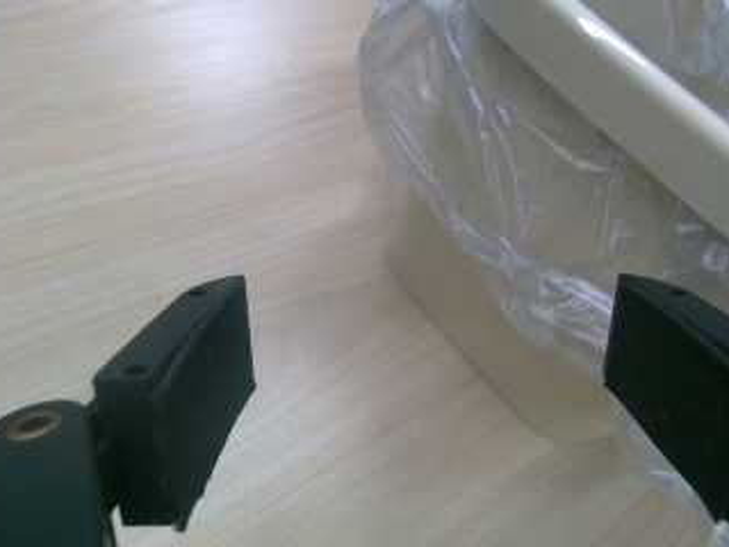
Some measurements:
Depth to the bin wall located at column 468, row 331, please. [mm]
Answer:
225 mm
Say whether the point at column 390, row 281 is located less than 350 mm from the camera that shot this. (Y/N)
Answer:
Y
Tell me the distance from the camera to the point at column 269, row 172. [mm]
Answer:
272 mm
